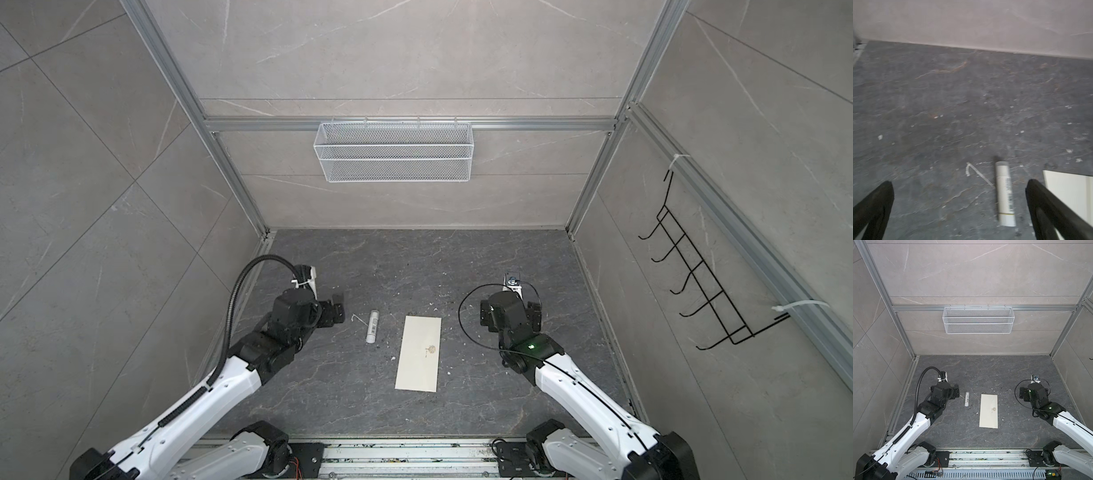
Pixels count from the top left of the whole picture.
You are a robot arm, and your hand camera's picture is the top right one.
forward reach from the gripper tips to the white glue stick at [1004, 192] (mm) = 99
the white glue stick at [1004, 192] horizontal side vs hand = right
